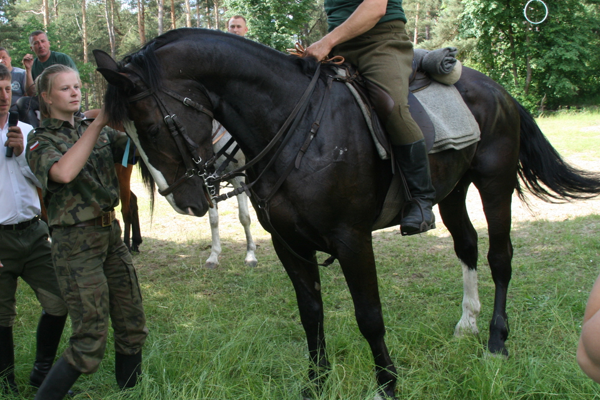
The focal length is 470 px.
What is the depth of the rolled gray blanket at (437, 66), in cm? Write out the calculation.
Opposite edges: (412, 66), (461, 66)
True size ≈ 35.7 cm
Size in pixels = 461 − 412 = 49 px
Depth = focal length × true size ÷ size in pixels = 470 × 35.7 ÷ 49 = 342.4 cm
